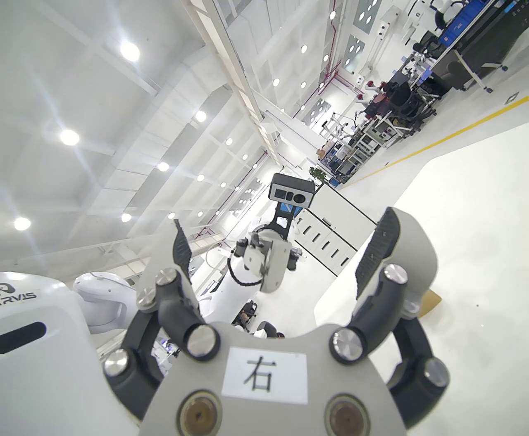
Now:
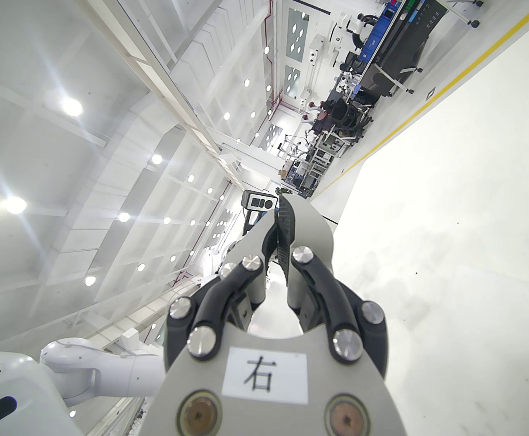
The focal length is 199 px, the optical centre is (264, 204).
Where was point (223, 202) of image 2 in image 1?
[255, 171]
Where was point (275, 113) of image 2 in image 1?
[326, 87]
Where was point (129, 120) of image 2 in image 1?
[181, 72]
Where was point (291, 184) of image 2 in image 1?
[327, 166]
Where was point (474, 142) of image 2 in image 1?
out of view
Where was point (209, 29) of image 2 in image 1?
out of view
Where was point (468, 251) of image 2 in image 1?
out of view
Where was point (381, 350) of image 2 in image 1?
on the gripper
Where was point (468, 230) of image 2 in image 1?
out of view
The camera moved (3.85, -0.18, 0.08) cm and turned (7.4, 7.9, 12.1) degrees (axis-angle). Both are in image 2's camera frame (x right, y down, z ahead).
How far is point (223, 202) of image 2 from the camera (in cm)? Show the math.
Same point in image 1: (255, 171)
Lens distortion: small
Without the rotation = (255, 171) rotated by (-7.4, -7.9, -12.1) degrees = (224, 202)
Parallax in x = 224 - 223 = 1 px, too small to triangulate
Depth by eye: about 753.0 cm
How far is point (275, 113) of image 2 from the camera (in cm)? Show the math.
Same point in image 1: (326, 87)
Lens distortion: small
Without the rotation = (326, 87) rotated by (-7.4, -7.9, -12.1) degrees = (273, 115)
Parallax in x = 273 - 275 = -2 px, too small to triangulate
Depth by eye: about 746.7 cm
